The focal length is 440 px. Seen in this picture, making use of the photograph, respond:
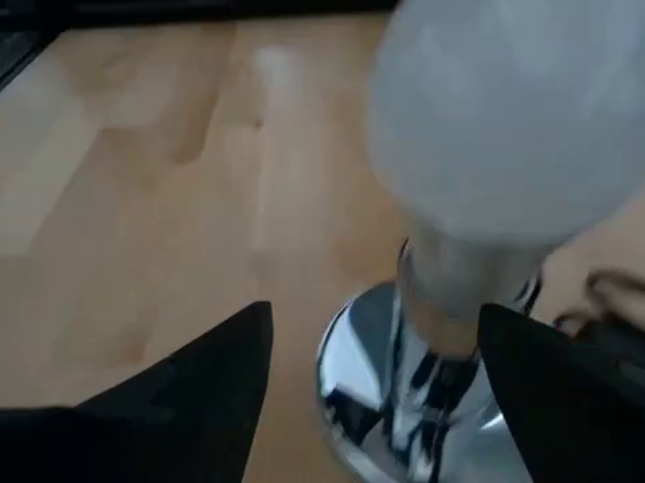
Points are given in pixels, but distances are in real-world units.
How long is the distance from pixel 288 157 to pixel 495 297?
0.22 m

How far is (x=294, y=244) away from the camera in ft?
0.79

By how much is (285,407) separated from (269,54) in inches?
14.32

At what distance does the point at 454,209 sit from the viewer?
88mm

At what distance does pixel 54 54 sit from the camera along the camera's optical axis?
463 mm

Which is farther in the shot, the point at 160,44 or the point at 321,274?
the point at 160,44

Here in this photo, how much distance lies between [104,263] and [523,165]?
0.22 meters

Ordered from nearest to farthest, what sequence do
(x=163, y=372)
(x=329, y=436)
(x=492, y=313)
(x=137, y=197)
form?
(x=163, y=372) → (x=492, y=313) → (x=329, y=436) → (x=137, y=197)

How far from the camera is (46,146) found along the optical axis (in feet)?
1.08

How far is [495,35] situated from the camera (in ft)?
0.24

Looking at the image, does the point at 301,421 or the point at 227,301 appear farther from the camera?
the point at 227,301

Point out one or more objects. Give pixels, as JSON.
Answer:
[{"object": "bulb", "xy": [526, 121]}, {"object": "socket", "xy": [437, 356]}]

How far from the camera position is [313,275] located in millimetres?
224

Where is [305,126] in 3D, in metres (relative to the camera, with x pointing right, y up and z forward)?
(-0.012, 0.087, 0.331)

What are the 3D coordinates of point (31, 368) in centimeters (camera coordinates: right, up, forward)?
(-12.6, -5.5, 19.2)

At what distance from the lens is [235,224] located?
0.26m

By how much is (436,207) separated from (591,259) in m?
0.18

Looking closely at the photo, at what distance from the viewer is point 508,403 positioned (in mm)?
91
